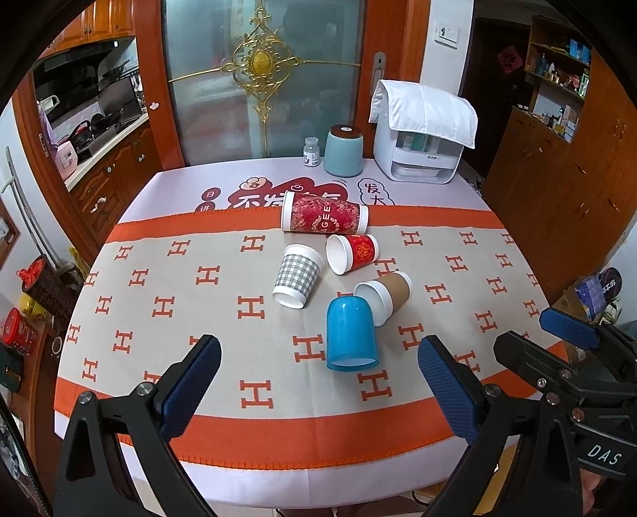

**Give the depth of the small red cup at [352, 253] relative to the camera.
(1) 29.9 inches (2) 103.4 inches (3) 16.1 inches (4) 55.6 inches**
3

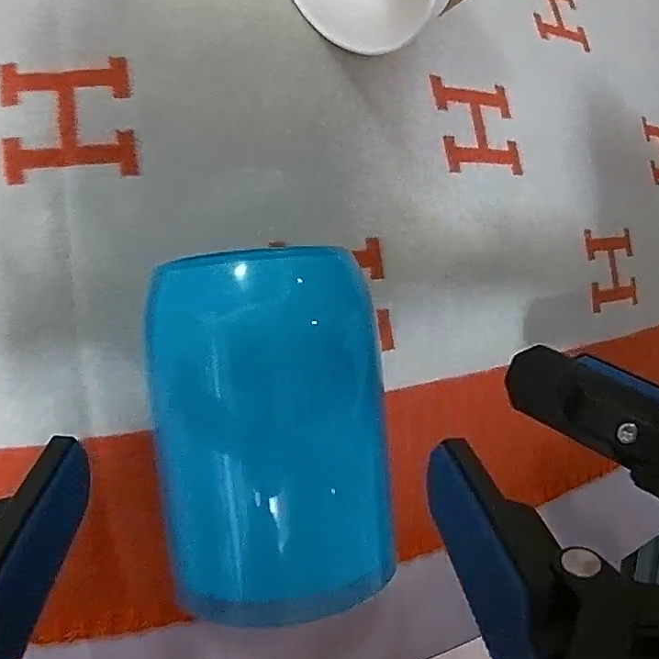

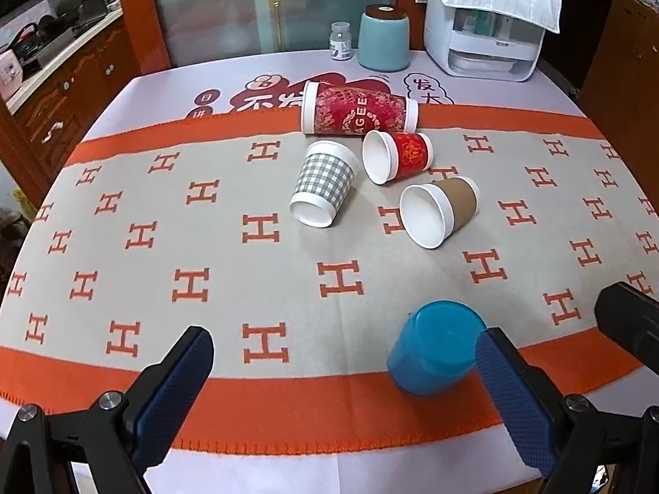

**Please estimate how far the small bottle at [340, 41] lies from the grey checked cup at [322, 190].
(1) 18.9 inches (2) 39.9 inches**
1

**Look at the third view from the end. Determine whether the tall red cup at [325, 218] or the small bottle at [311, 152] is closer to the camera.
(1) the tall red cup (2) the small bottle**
1

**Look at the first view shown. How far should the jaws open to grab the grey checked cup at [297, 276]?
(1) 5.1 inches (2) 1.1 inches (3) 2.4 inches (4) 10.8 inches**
3

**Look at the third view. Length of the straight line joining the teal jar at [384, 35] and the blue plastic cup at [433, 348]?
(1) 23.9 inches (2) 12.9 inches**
1

